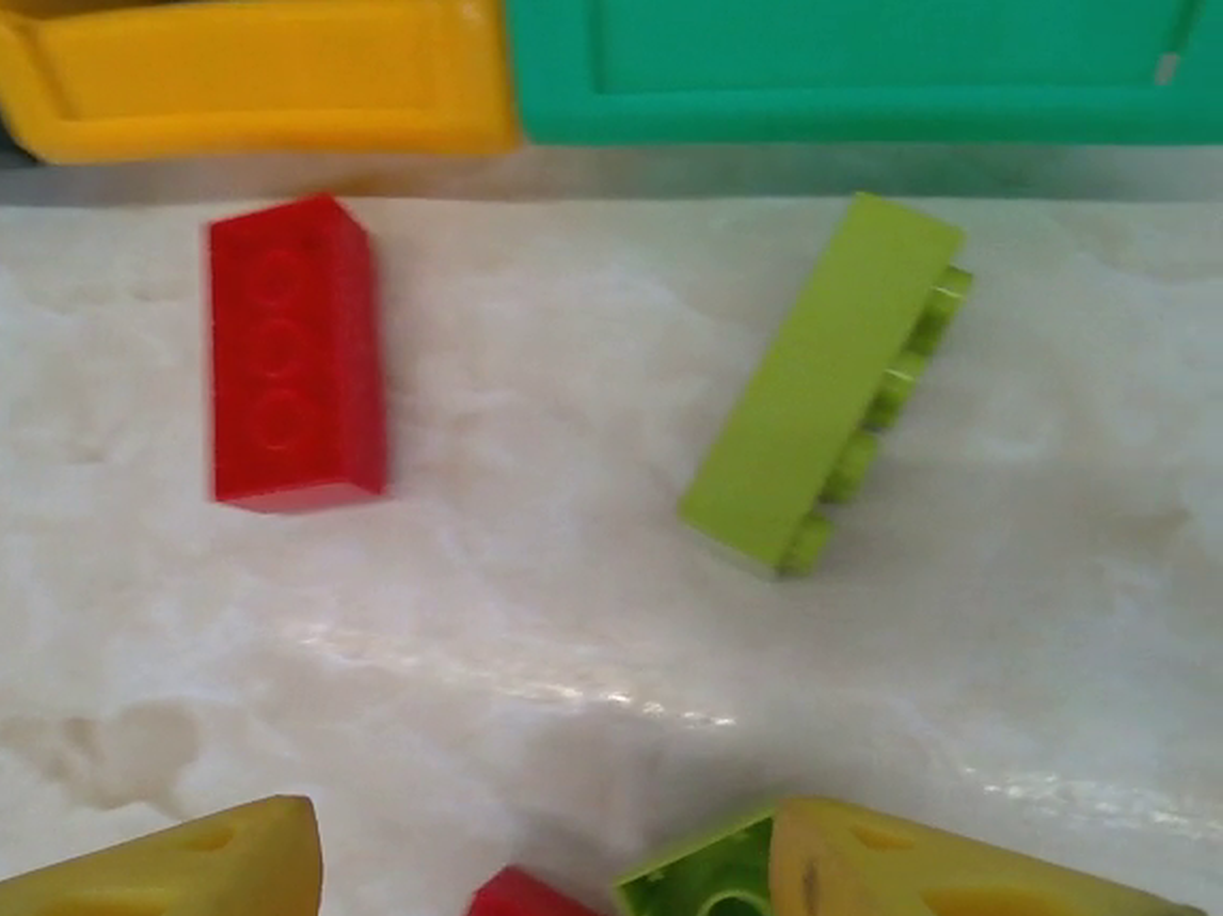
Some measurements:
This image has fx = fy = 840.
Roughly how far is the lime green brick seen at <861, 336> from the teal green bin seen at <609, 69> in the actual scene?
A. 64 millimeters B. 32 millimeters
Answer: A
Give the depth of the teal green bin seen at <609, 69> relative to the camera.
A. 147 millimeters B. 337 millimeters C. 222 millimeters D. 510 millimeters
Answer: A
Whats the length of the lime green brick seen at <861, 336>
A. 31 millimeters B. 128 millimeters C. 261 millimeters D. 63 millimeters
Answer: D
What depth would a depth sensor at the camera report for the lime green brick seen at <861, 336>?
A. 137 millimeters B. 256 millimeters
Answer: A
